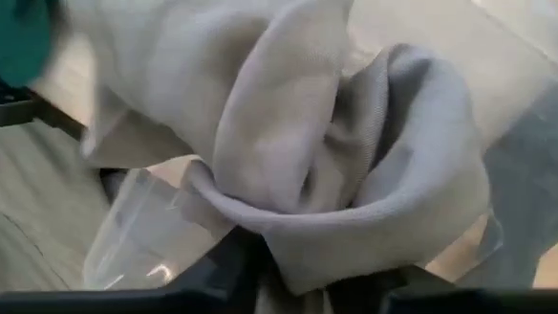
Input: What's the sideways correction so the jaws line up with the grey towel at (340, 168)? (Unit: centimetres)
Output: 1.2 right
Input: Determine if the end effector, advanced 45 centimeters along its pointing direction, would still be short of the teal towel at (3, 25). True or false?
Output: false
Input: Left/right offset of the teal towel at (3, 25) with respect to the end effector? (Unit: centimetres)
Output: 27.0 left
